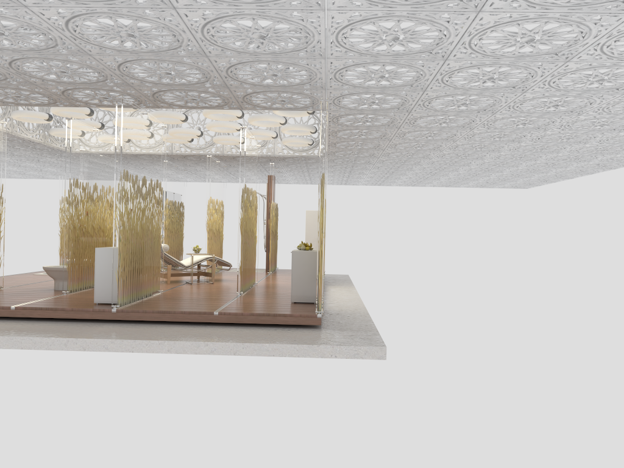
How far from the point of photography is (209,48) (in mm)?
5390

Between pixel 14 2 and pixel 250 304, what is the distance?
4.36 meters

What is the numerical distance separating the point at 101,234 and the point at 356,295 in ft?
15.1

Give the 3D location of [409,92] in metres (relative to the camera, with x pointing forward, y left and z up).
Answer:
(6.85, -1.24, 1.80)

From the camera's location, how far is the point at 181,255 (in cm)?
1408

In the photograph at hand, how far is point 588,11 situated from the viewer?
4295 millimetres

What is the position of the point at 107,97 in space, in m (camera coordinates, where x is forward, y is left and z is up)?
(7.49, 2.83, 1.89)

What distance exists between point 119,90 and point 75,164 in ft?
5.37

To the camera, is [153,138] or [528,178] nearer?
[153,138]

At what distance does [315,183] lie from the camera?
1952 cm

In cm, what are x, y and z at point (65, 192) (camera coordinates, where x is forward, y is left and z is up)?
(793, 362, 61)

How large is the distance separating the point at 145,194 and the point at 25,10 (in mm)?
3260

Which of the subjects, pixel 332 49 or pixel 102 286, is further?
pixel 102 286

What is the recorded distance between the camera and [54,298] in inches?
294

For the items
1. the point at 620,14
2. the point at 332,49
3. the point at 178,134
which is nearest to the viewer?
the point at 620,14

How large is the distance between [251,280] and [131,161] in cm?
322

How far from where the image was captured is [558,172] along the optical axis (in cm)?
1472

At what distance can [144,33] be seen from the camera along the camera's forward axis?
4994mm

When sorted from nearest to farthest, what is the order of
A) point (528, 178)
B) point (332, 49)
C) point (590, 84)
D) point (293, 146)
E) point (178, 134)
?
point (332, 49) → point (590, 84) → point (178, 134) → point (293, 146) → point (528, 178)

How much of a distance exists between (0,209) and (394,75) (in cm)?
628

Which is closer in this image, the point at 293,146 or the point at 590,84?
the point at 590,84

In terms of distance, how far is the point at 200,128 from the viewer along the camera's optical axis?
42.5ft

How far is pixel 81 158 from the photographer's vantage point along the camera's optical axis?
8277 millimetres
